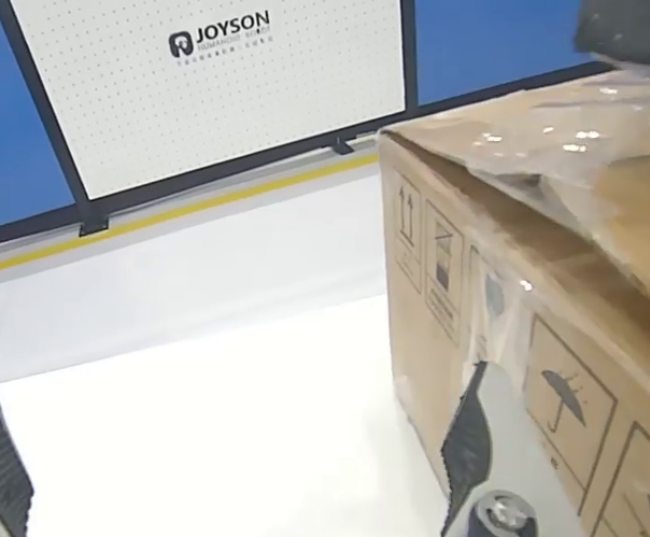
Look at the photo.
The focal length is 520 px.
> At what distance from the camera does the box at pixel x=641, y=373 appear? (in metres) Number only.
0.111
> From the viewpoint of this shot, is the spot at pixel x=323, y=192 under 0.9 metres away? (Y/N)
N
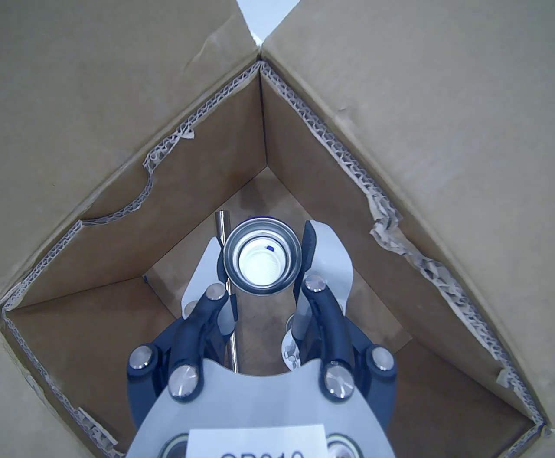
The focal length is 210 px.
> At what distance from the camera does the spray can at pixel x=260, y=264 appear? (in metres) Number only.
0.109
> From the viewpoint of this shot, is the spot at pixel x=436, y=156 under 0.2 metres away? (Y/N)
Y
